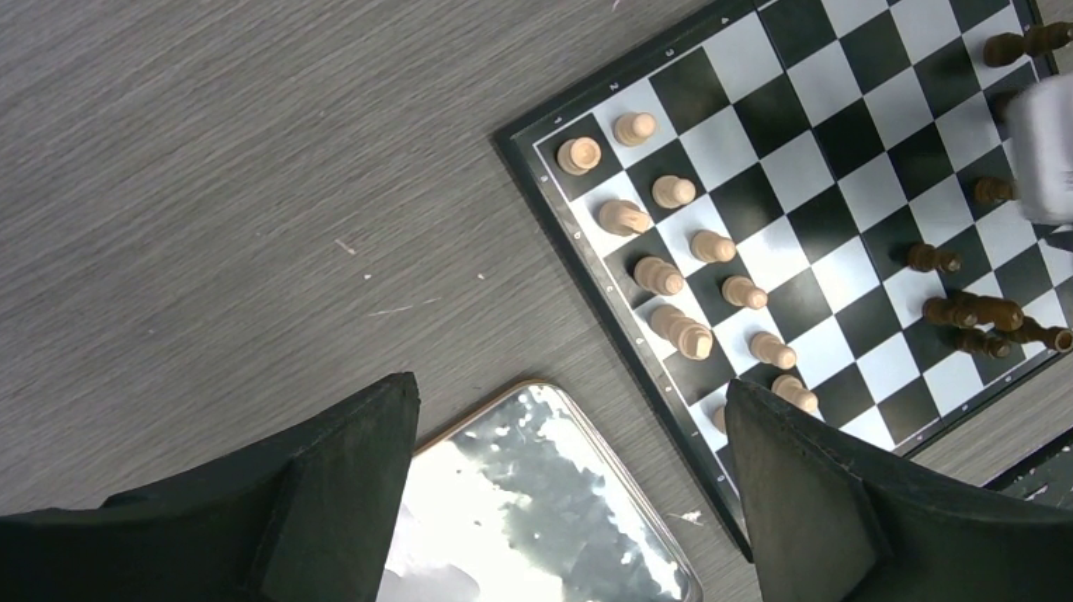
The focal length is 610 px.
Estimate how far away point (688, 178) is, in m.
0.304
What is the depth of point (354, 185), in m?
0.293
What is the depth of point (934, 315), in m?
0.335
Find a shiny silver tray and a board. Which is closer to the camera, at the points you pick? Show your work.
Shiny silver tray: at (537, 563), depth ≈ 34.6 cm
Board: at (818, 87), depth ≈ 30.6 cm
Comparison: 30.6 < 34.6
Closer to the camera: board
